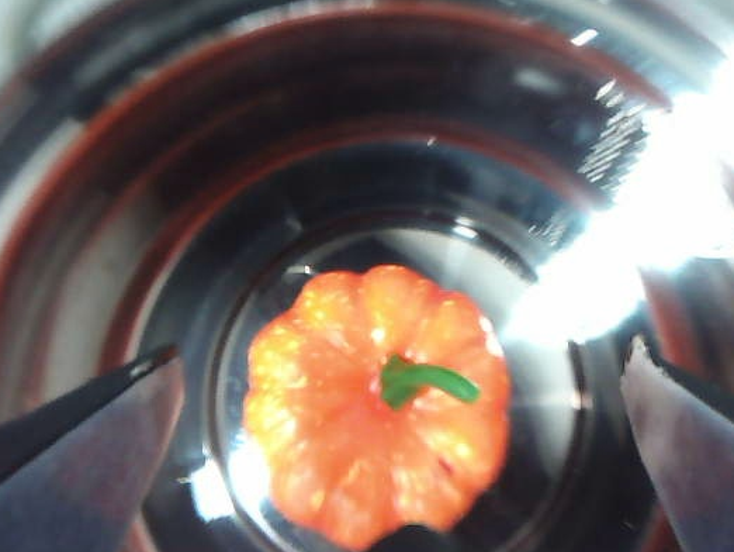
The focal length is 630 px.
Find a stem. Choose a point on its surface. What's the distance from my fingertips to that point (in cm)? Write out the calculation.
Where the fingertips would meet: pixel (404, 361), depth ≈ 13.4 cm
Stem: pixel (404, 378), depth ≈ 16.6 cm
Ahead = object depth - fingertip depth = 16.6 - 13.4 = 3.2 cm
Right of the fingertips ≈ 0.0 cm
Down from the fingertips ≈ 1.1 cm
Distance = √(ahead² + right² + down²) = √(3.2² + 0.0² + 1.1²) = 3.4 cm
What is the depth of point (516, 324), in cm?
23.8
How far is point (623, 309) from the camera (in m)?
0.219
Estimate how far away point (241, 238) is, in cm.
22.4
